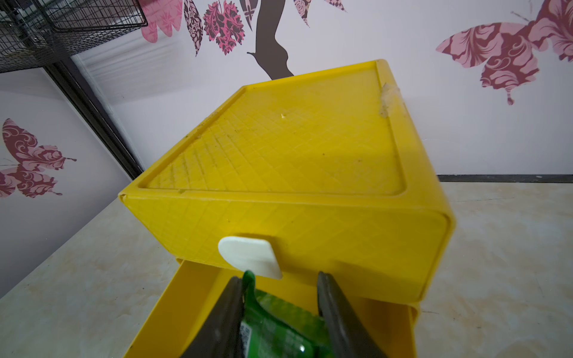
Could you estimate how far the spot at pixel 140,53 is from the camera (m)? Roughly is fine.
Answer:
0.47 m.
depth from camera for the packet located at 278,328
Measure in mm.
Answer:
75 mm.
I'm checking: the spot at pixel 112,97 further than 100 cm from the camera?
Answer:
No.
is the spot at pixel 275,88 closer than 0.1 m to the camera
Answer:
No.
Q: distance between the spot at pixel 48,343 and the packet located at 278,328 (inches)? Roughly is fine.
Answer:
18 in.
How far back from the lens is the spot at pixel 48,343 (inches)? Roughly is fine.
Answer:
12 in.
